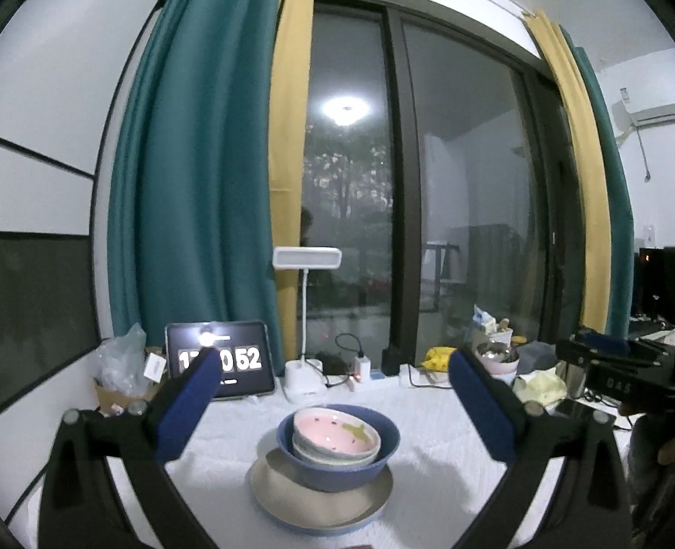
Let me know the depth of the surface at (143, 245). Approx. 53.5cm
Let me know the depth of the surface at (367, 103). Approx. 78.5cm
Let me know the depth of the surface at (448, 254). Approx. 87.8cm
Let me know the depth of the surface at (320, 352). Approx. 84.0cm
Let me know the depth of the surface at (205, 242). Approx. 58.7cm
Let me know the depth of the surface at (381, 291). Approx. 87.0cm
